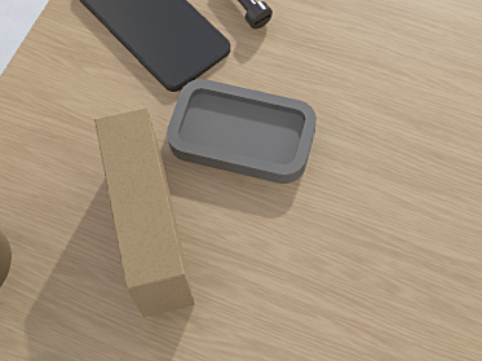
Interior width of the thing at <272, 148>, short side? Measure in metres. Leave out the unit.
0.050
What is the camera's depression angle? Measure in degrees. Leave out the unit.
64
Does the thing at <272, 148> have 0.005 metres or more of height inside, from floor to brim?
Yes
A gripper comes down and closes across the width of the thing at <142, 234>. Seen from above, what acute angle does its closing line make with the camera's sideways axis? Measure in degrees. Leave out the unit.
9
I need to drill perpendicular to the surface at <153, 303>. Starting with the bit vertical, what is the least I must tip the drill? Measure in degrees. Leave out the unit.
90
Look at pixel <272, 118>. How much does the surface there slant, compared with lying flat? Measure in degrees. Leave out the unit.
0
